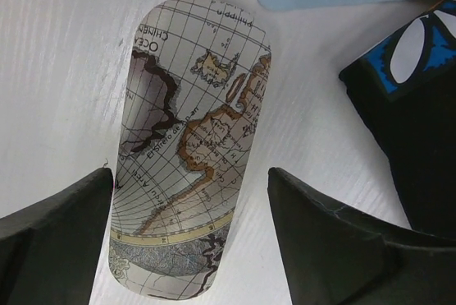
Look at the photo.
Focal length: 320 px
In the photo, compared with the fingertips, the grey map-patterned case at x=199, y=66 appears higher.
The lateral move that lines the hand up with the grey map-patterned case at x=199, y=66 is 0.4 cm right.
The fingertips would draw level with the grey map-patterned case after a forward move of 2.1 cm.
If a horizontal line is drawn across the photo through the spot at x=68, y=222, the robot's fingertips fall above it.
